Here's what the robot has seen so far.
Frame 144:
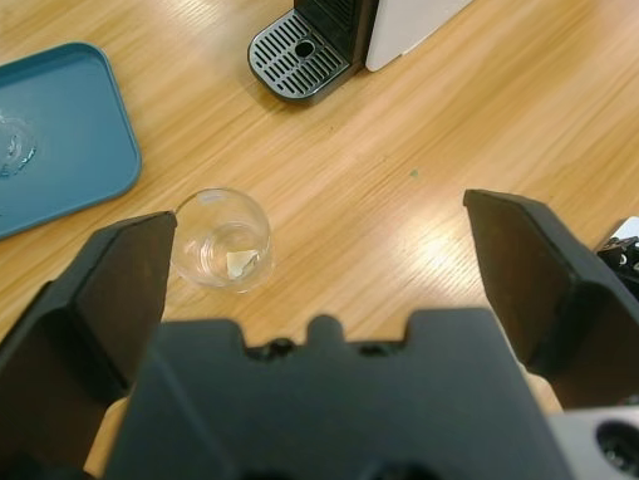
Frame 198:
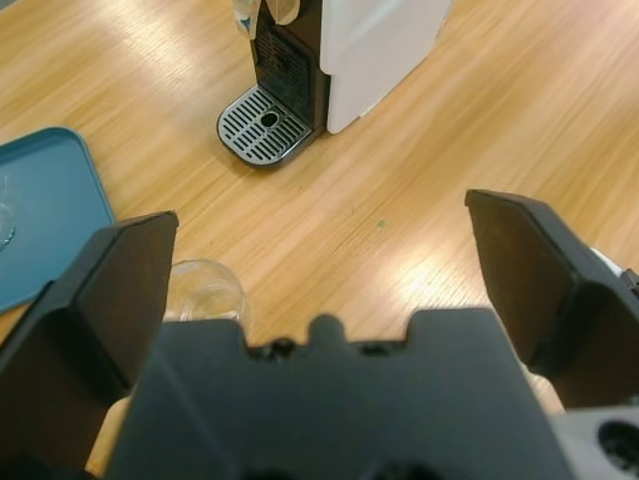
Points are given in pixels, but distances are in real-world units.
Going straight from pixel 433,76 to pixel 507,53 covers 10 cm.
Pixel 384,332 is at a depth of 35 cm.
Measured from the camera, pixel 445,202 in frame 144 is 36 cm away.
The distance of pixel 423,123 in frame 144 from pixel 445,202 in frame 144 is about 8 cm.
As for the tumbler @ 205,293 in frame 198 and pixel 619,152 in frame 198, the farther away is pixel 619,152 in frame 198.
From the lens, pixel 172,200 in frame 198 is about 38 cm away.
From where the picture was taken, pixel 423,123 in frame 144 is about 38 cm away.
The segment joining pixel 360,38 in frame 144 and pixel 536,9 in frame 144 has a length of 23 cm.
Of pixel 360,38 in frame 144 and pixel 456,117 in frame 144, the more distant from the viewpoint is pixel 456,117 in frame 144.
